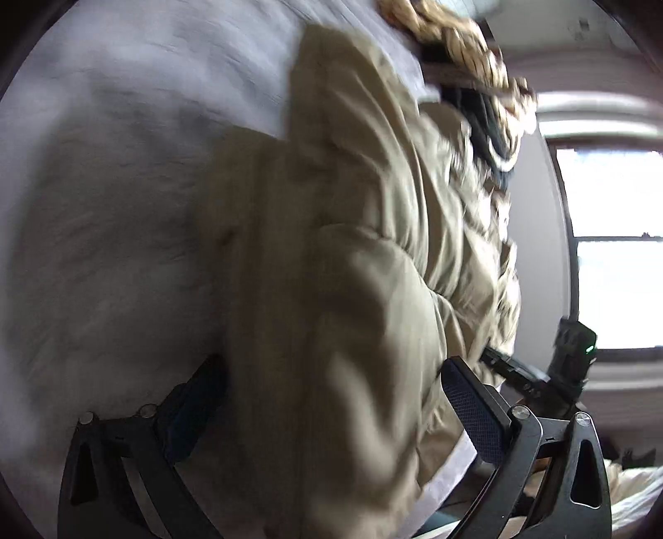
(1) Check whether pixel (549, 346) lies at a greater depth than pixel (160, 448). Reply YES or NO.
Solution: YES.
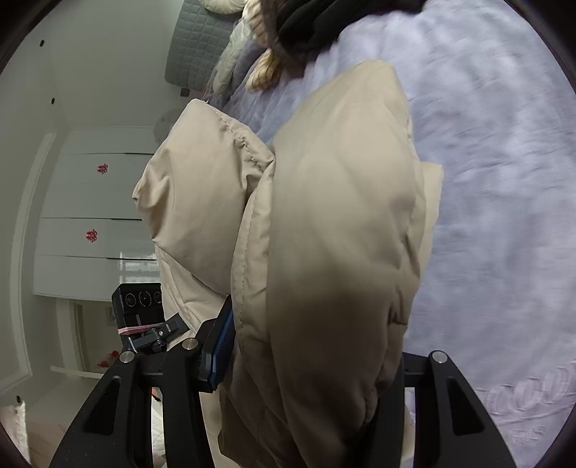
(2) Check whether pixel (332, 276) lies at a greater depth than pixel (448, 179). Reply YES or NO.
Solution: NO.
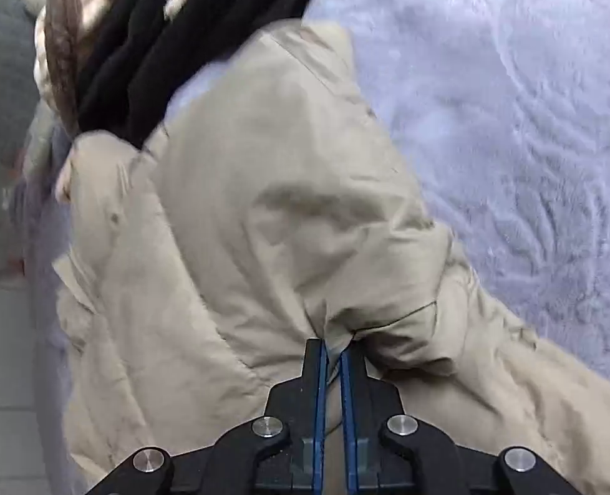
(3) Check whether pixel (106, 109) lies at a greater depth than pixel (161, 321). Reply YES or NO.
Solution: YES.
